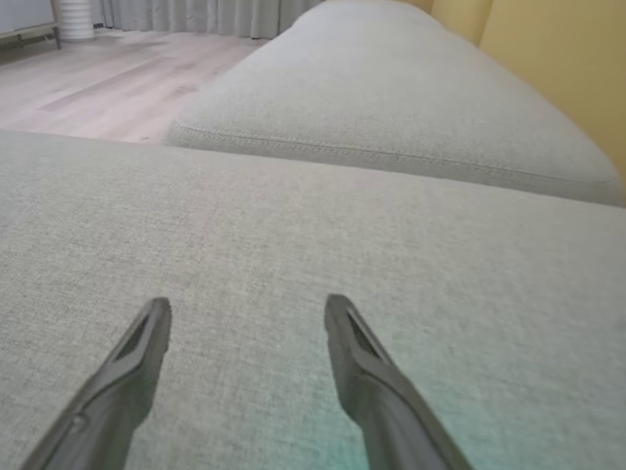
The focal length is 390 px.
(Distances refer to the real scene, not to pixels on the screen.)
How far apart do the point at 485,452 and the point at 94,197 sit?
0.208 metres

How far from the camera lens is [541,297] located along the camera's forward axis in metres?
0.178

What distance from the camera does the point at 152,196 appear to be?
0.208 metres

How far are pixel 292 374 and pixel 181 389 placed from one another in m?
0.035

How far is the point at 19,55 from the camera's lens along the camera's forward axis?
2.292m

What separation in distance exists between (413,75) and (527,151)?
22.1 cm

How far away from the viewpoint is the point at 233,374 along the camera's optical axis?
117 mm

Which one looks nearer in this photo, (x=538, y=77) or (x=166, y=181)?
(x=166, y=181)

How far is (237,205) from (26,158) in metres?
0.160

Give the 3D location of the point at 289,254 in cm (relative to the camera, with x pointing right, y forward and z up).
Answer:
(-1.1, 17.6, -0.9)

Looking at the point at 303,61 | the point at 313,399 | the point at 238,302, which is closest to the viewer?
the point at 313,399

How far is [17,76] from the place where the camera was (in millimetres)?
1875

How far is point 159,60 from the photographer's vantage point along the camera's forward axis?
2.366m

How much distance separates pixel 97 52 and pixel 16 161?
283.4 centimetres

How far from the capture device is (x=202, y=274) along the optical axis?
15.4cm

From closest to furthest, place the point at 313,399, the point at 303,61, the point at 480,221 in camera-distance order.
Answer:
the point at 313,399, the point at 480,221, the point at 303,61

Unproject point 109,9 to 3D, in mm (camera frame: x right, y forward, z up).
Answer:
(-1760, 3275, 1977)

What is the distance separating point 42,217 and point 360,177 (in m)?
0.201

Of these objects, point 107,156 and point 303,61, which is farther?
point 303,61

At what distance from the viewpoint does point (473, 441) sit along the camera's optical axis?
0.113 metres

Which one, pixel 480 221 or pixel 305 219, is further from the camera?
pixel 480 221

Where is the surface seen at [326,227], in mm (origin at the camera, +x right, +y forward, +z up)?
(6, 203, 3)

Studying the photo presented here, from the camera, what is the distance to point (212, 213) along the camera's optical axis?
0.649ft
